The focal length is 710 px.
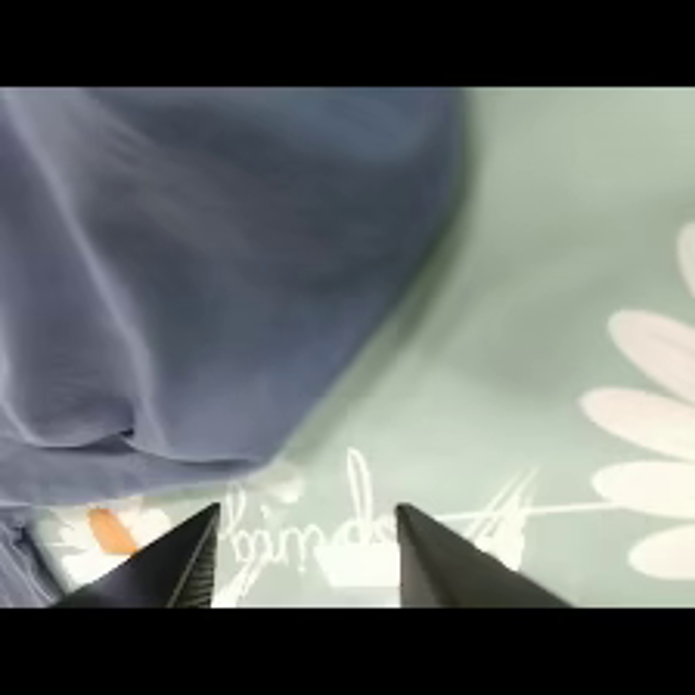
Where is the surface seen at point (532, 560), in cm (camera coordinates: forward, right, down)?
(21.1, 6.8, 5.2)

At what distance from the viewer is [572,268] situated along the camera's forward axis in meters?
0.164

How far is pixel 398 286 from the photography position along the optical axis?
0.638ft

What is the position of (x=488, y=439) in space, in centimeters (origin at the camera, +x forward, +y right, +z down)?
(20.0, 5.3, 1.5)

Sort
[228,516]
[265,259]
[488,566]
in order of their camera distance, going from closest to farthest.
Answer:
[488,566], [265,259], [228,516]

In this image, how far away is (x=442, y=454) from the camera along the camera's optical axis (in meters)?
0.214

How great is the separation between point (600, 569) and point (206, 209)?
0.500 ft

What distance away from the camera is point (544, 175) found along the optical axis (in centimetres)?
15.9

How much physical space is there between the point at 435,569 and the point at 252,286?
103mm

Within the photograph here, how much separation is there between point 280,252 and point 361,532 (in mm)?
106

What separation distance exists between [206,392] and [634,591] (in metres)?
0.145

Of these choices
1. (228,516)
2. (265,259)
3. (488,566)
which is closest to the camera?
(488,566)

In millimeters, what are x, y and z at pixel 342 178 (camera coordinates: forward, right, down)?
(185, 11, -54)

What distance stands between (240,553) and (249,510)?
0.100ft

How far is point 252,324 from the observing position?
226 millimetres

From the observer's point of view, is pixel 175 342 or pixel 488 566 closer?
pixel 488 566

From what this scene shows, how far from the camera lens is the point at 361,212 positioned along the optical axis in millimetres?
187

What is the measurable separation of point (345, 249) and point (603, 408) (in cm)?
7.8

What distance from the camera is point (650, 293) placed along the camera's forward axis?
6.13 inches

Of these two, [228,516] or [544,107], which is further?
[228,516]

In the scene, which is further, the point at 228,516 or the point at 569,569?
the point at 228,516

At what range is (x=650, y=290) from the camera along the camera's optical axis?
156mm

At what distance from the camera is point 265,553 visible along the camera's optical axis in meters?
0.298
